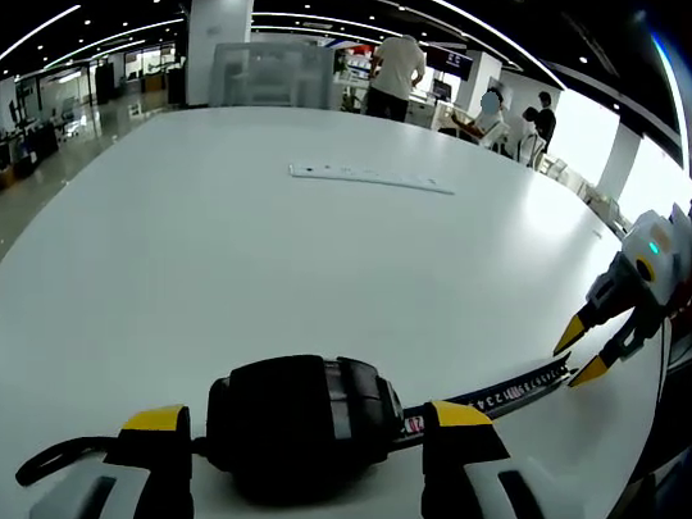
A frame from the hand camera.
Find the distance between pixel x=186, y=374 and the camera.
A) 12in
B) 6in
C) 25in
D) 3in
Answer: B
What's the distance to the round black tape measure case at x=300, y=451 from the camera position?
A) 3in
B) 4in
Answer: A
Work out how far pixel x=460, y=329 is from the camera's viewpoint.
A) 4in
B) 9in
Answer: B
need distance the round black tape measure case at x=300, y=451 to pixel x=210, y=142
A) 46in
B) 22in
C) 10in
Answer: B
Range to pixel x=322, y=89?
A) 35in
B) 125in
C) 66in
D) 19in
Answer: A
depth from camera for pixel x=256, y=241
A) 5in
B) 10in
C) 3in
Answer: B
